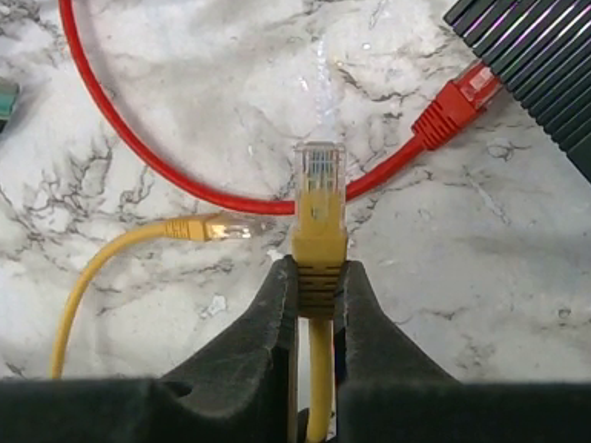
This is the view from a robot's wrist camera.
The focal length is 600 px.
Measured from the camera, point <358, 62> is 21 cm away.
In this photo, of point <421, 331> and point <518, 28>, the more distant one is point <421, 331>.
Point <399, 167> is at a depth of 20 cm.
